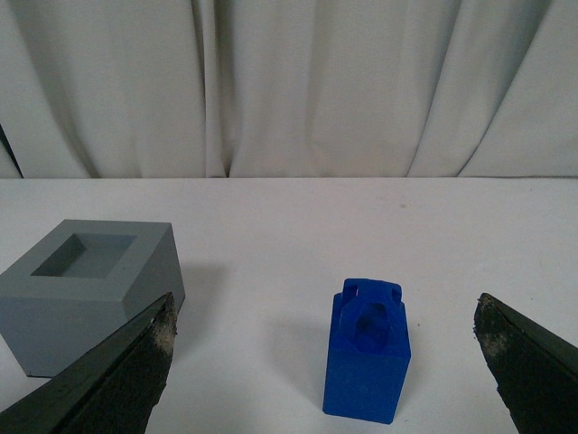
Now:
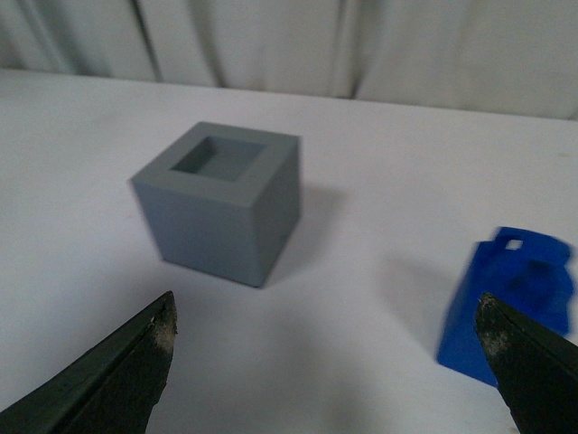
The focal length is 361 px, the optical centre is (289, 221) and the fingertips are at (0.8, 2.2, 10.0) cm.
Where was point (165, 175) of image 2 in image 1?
[25, 283]
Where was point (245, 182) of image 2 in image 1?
[115, 276]
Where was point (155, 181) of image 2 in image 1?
[14, 291]
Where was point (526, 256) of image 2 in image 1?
[364, 301]
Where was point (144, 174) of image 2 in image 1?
[1, 284]
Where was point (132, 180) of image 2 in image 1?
out of view
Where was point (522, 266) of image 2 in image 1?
[364, 309]
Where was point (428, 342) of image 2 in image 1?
[314, 395]
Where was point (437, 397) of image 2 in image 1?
out of view
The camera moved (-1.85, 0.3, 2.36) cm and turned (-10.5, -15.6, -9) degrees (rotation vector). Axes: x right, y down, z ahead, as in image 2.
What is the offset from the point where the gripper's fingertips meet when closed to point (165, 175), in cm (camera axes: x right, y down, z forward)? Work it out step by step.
In image 1: (25, 283)
Lens distortion: small, but the parallax is too slight for a reliable depth
Depth ≈ 24.4 cm
Right of the camera = (x - centre x) × depth / focal length = (165 - 289) × 24.4 / 361 = -8.4 cm
Down from the camera = (y - centre y) × depth / focal length = (175 - 221) × 24.4 / 361 = -3.1 cm
Offset = (right, down, depth) - fingertips = (-8.4, -3.1, 24.4) - (0.8, 2.2, 10.0) = (-9.2, -5.3, 14.4) cm
Would the fingertips close on that exact spot? no
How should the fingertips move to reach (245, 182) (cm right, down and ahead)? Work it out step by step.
In image 1: (115, 276)
Lens distortion: small
With the camera's turn undone = (115, 276) rotated by (10.5, 15.6, 9) degrees = (224, 189)
Shift in x = 224 - 245 = -21 px
Pixels from centre = 224 - 289 = -65 px
Depth = (focal length × move right - pixels from centre × move ahead) / shift = (361 × (-1.85) - (-65) × 2.36) / (-21) = (-667.85 - (-153.4)) / (-21) = -514.45 / (-21) = 24.5 cm
Right of the camera = (x - centre x) × depth / focal length = (245 - 289) × 24.5 / 361 = -3.0 cm
Down from the camera = (y - centre y) × depth / focal length = (182 - 221) × 24.5 / 361 = -2.6 cm
Offset = (right, down, depth) - fingertips = (-3.0, -2.6, 24.5) - (0.8, 2.2, 10.0) = (-3.8, -4.8, 14.5) cm
Would the fingertips close on that exact spot? no
